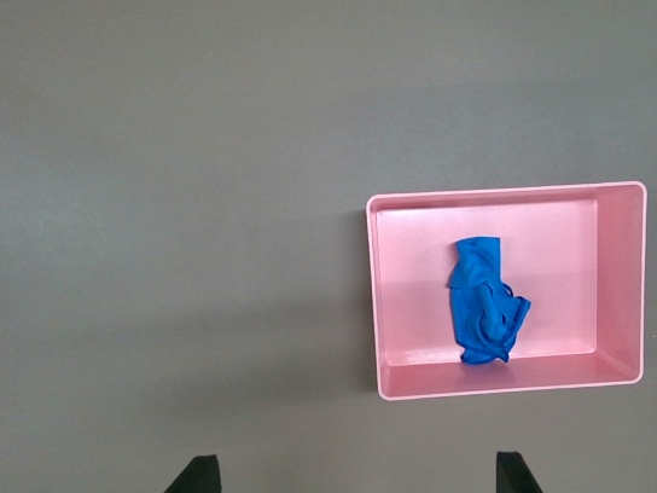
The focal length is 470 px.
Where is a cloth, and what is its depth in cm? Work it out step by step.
Location: (488, 317)
Opposite edges: (483, 237), (496, 359)
Size in the image = √((496 - 483)² + (359 - 237)²) = 123 px
Actual size ≈ 16.1 cm
Distance = focal length · actual size / size in the image = 470 · 16.1 / 123 = 61.5 cm
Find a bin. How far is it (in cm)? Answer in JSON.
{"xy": [501, 381], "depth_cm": 57.8}
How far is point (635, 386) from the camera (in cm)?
65.5
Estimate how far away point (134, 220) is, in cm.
60.7
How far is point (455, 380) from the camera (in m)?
0.59
